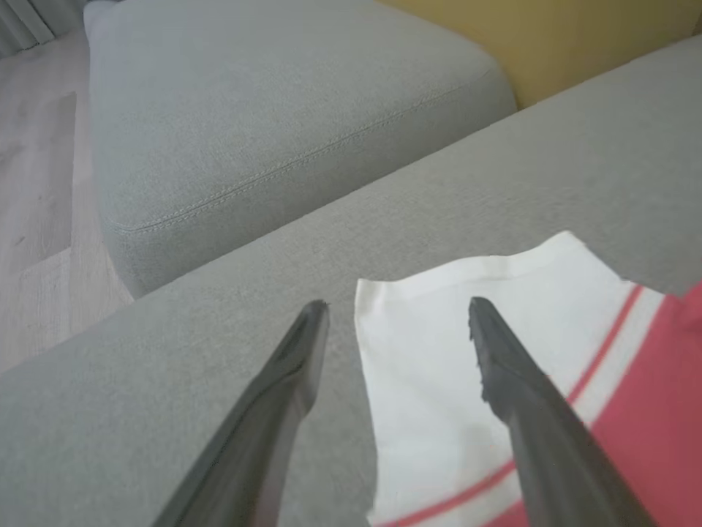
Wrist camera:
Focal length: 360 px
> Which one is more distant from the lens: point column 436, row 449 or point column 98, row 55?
Point column 98, row 55
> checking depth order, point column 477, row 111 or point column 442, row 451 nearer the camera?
Point column 442, row 451
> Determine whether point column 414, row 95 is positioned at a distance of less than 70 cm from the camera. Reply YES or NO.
YES
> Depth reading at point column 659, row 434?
Around 12.3 cm
